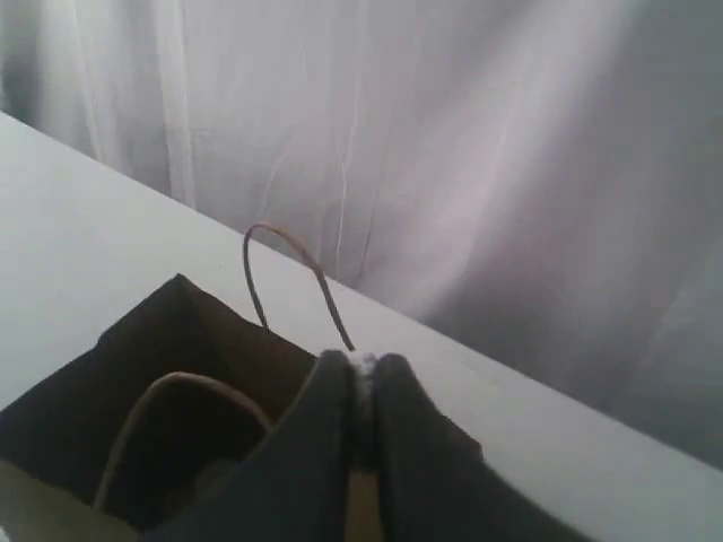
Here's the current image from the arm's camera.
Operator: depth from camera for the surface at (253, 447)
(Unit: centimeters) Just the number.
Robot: 40
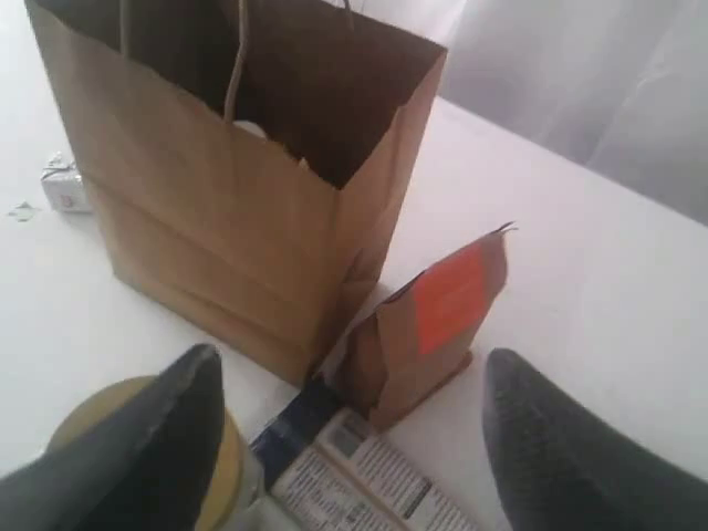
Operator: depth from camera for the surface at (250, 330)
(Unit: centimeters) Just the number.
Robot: 43
